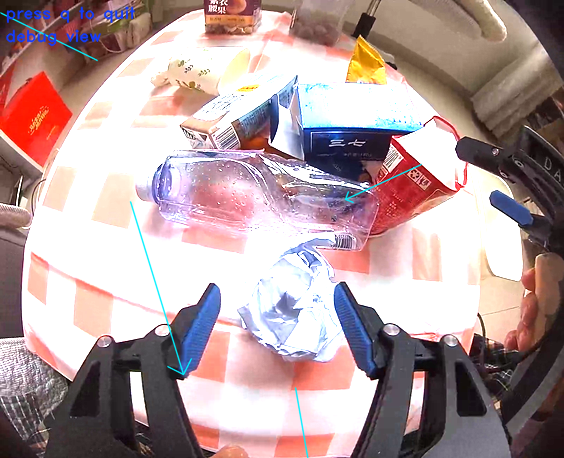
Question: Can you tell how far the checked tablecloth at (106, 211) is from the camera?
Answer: 16.4 centimetres

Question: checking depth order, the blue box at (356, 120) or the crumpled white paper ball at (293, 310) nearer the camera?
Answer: the crumpled white paper ball

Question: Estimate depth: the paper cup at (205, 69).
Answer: 16.7 centimetres

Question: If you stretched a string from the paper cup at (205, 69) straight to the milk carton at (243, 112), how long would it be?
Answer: 8.5 centimetres

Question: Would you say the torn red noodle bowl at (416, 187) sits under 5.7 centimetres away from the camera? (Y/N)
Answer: N

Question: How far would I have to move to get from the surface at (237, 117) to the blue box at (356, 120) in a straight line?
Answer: 9.3 centimetres

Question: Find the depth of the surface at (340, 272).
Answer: 18.0 centimetres

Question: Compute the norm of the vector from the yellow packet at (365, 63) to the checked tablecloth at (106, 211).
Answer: 32.3 centimetres

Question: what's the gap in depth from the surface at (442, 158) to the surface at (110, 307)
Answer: 2.2 centimetres

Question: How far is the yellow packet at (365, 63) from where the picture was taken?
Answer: 18.0 centimetres

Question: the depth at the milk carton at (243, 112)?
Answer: 15.7 centimetres

